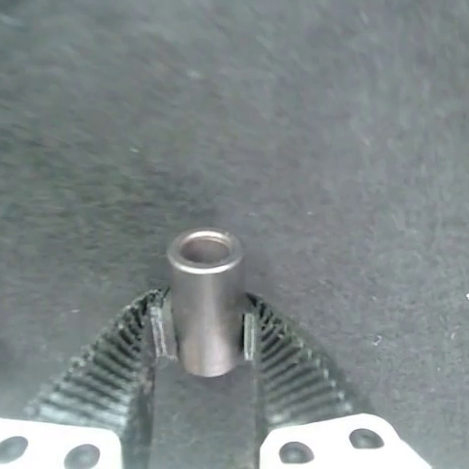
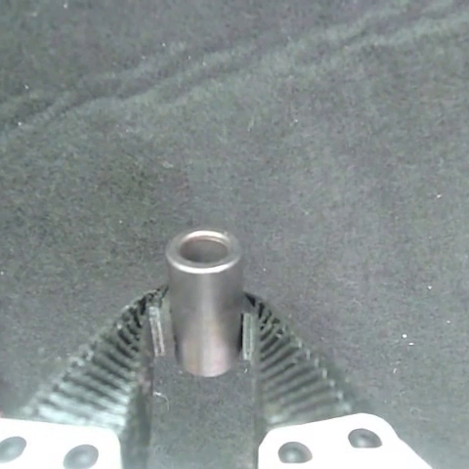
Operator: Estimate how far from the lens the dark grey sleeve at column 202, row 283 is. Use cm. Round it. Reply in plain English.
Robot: Estimated at 10 cm.
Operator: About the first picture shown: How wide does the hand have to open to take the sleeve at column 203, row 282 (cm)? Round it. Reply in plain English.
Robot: About 2 cm, judging by the image.
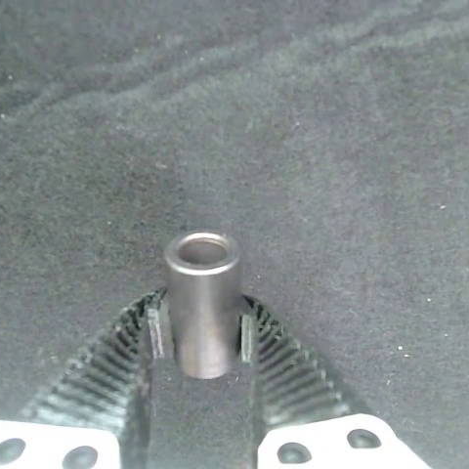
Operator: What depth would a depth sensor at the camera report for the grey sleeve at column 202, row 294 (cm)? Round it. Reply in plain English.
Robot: Maybe 11 cm.
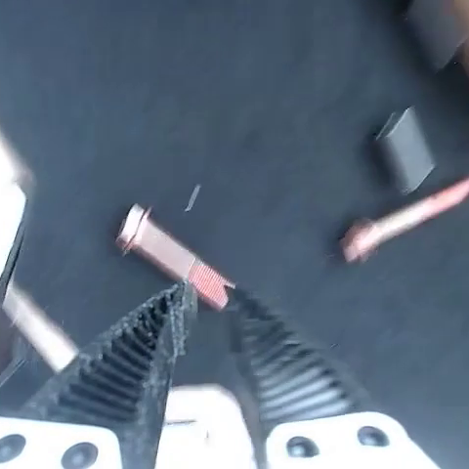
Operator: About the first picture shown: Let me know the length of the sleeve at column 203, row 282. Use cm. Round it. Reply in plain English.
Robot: Estimated 4 cm.
